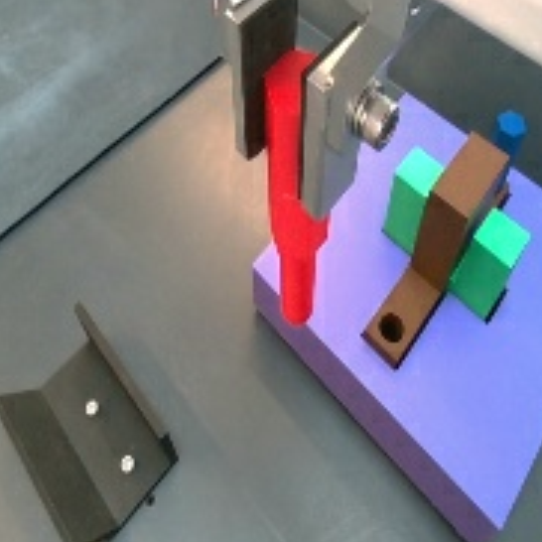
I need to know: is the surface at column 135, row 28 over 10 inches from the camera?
yes
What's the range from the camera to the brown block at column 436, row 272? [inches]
about 14.1 inches
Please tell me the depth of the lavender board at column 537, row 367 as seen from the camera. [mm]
about 348 millimeters
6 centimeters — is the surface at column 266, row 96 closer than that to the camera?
no
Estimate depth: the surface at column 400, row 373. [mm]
about 348 millimeters
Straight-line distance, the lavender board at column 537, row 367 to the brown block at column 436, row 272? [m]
about 0.091 meters
